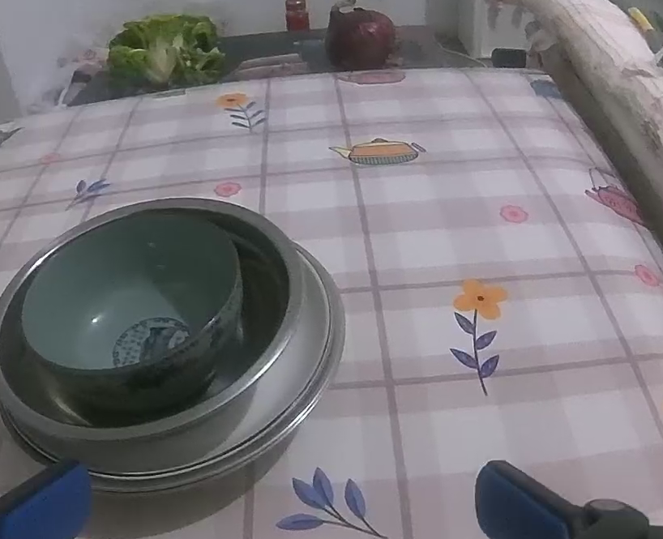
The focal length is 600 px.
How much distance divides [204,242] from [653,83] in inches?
17.68

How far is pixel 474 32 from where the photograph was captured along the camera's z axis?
6.379ft

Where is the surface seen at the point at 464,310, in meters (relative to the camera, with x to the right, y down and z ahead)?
(0.081, 0.024, 0.363)

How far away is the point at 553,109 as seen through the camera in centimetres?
58.3

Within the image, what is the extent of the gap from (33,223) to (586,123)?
554 mm

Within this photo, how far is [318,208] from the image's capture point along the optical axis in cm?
45.6

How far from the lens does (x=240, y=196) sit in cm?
47.5

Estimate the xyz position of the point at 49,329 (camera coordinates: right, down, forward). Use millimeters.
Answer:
(-148, 30, 293)

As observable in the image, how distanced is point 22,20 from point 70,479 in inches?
81.46

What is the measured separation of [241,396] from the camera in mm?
250

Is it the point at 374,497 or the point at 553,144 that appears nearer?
the point at 374,497

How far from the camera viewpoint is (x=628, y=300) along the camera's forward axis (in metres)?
0.362

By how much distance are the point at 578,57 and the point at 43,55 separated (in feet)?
6.061

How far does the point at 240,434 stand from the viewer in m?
0.253

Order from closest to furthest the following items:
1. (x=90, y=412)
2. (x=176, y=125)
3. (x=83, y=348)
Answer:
(x=90, y=412), (x=83, y=348), (x=176, y=125)

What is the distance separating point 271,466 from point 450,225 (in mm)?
225

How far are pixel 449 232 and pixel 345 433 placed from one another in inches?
7.17

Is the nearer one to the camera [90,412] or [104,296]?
[90,412]

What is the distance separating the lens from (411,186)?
47.4 cm

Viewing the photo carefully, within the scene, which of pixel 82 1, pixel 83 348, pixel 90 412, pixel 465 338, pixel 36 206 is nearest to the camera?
pixel 90 412

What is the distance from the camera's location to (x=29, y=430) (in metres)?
0.243

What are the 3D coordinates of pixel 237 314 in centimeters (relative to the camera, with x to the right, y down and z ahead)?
(-4.4, 2.0, 27.9)

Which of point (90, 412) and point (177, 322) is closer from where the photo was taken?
point (90, 412)
